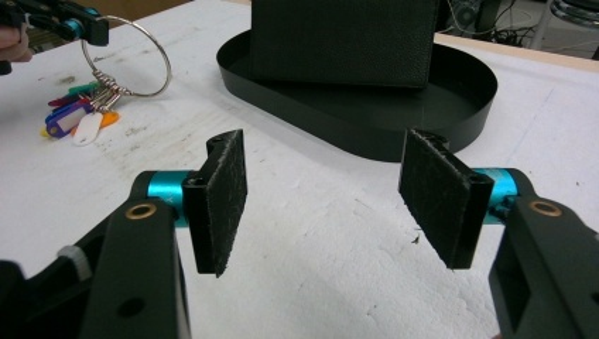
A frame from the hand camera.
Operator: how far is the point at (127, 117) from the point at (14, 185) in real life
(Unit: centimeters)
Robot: ~11.1 cm
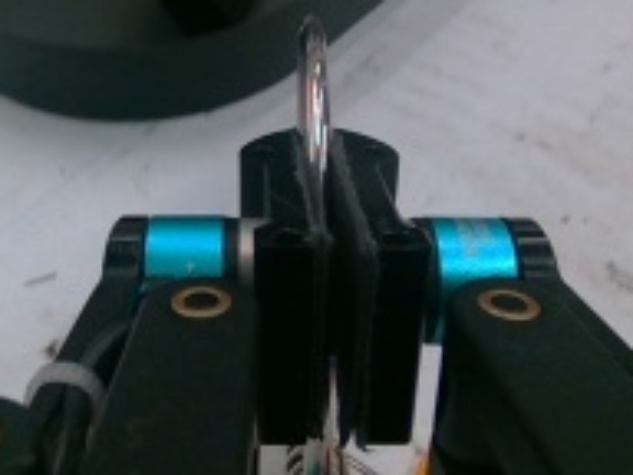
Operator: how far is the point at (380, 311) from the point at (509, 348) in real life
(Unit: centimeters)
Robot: ~1.8 cm
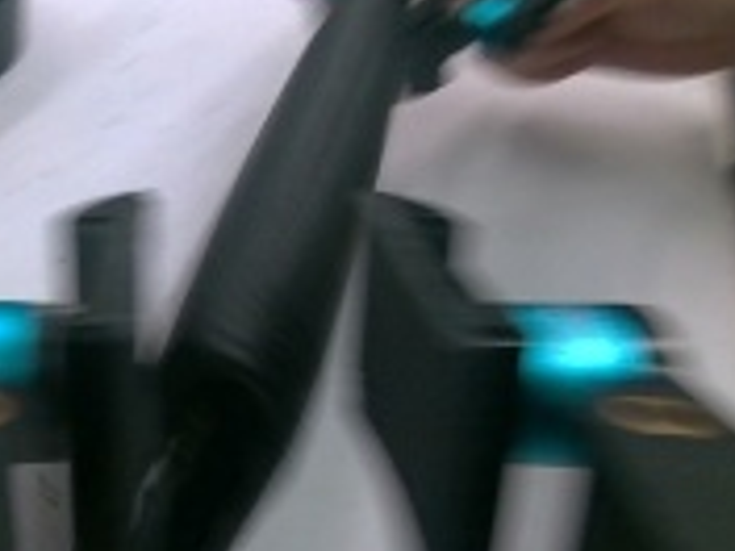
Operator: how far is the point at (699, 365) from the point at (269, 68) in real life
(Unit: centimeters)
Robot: ~20.1 cm
